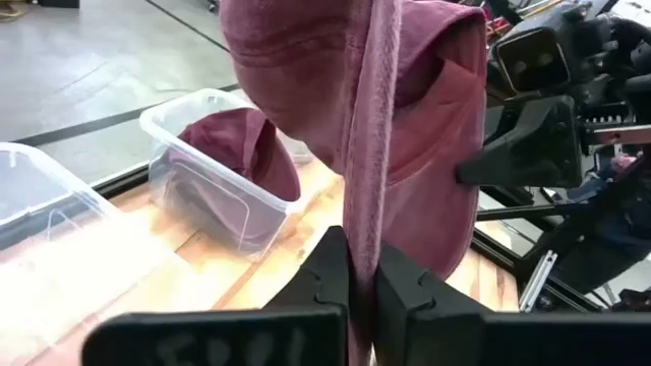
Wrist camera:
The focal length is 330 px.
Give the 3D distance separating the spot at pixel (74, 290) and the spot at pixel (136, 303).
6.5 cm
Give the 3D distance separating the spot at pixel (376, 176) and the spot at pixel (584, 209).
76.9 cm
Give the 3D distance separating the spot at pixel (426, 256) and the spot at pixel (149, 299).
35.2 cm
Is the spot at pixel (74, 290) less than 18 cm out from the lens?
no
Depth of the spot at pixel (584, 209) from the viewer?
65.7 cm
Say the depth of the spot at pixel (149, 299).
39.4 cm
